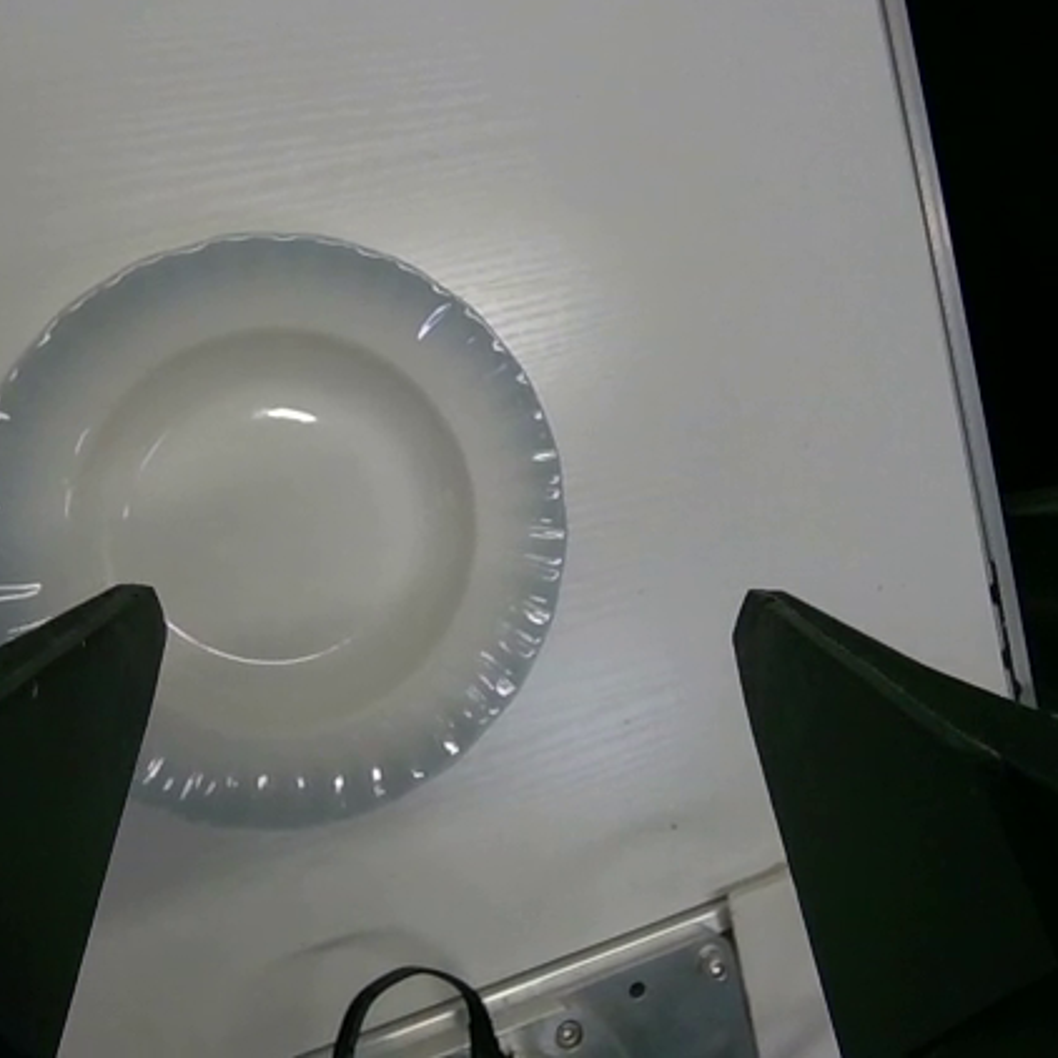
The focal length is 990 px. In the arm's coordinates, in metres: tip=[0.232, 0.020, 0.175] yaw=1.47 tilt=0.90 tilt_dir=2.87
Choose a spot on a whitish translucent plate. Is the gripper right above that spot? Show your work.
Whitish translucent plate: pixel (269, 429)
Going straight down, the gripper lands at: (325, 548)
Offset right in the picture ≈ -0.019 m
Offset up in the picture ≈ 0.040 m
Picture right, in the arm's axes = (cos(yaw), sin(yaw)) = (cos(1.47), sin(1.47)) = (0.101, 0.995)
Picture up, in the arm's axes = (-sin(yaw), cos(yaw)) = (-0.995, 0.101)
Move = offset right * picture right + offset up * picture up = -0.019 * (0.101, 0.995) + 0.040 * (-0.995, 0.101) = (-0.042, -0.015) m
Target = tip + move = (0.232, 0.020) + (-0.042, -0.015) = (0.190, 0.005) m
Distance to move = sqrt((-0.042)^2 + (-0.015)^2) = 0.045 m
Lined up (within 0.02 m)? 0.045 >= 0.02, so no
